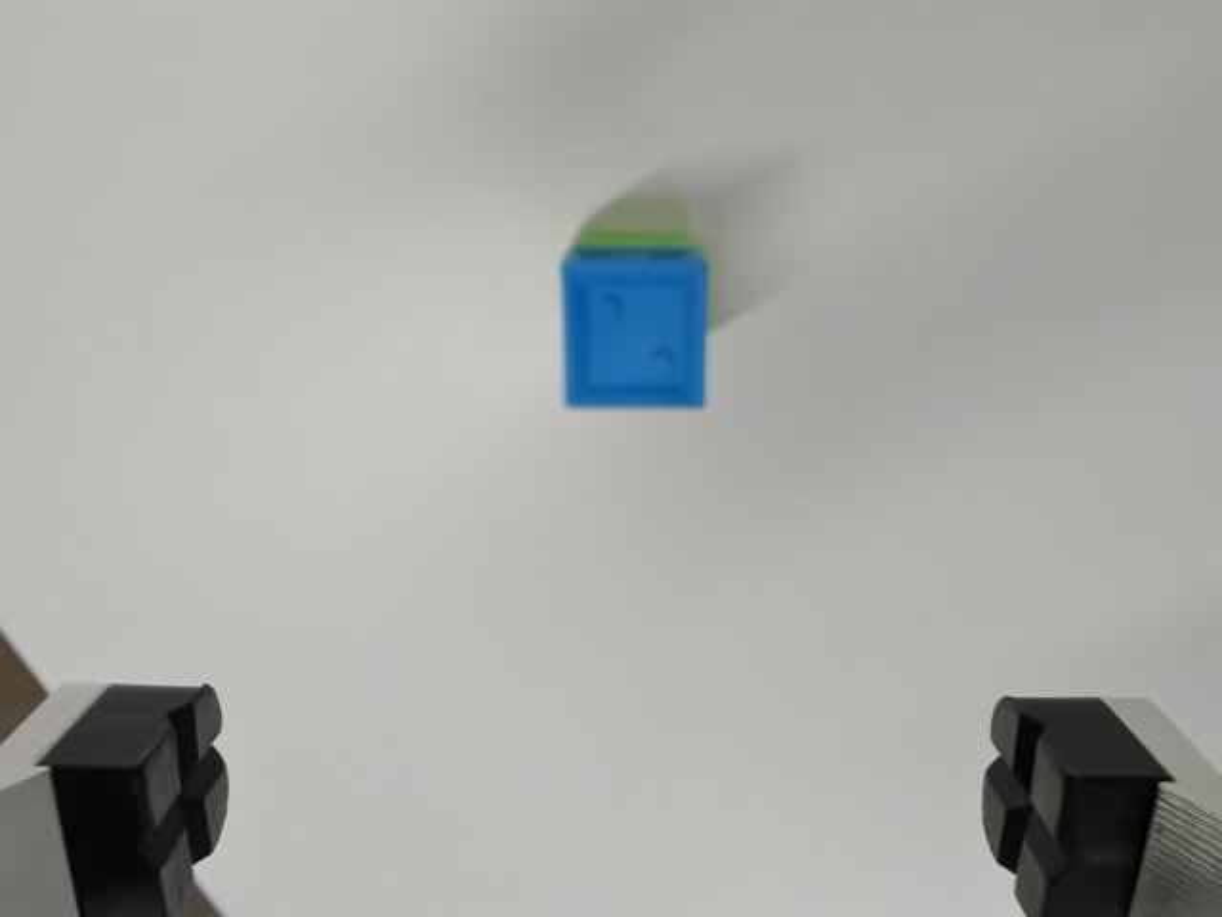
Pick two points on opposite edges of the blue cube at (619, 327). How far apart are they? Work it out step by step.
True size ≈ 5.1 cm
Opposite edges: (566, 327), (705, 327)
Size in the image = 705 − 566 = 139 px
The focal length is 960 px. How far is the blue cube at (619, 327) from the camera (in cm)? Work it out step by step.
Depth = focal length × true size ÷ size in the image = 960 × 5.1 ÷ 139 = 35.2 cm
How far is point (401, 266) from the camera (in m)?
0.454
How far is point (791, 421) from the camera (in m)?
0.475
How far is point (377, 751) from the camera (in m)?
0.533
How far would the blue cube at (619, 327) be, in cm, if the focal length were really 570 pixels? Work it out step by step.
Depth = focal length × true size ÷ size in the image = 570 × 5.1 ÷ 139 = 20.9 cm
